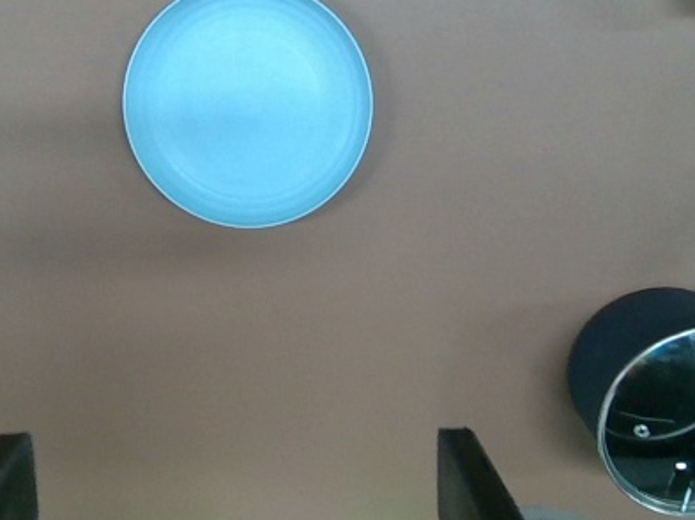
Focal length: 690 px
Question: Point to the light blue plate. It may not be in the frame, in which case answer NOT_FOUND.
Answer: (248, 105)

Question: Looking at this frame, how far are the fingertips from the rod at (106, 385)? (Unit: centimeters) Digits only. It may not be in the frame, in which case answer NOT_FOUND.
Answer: NOT_FOUND

